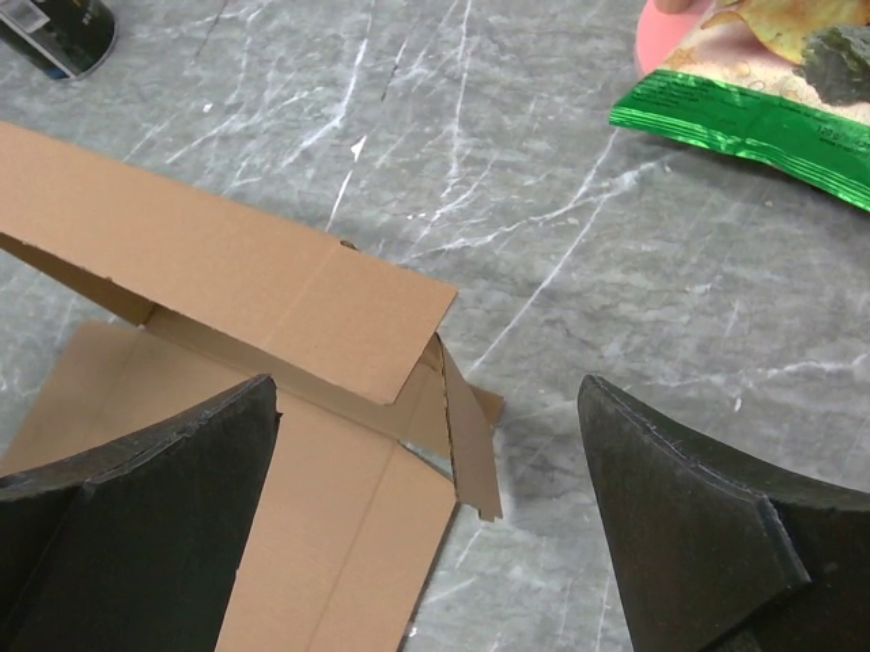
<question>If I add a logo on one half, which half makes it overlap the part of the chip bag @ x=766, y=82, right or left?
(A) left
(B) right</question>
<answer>B</answer>
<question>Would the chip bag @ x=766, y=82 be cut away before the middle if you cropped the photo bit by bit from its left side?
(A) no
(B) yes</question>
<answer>A</answer>
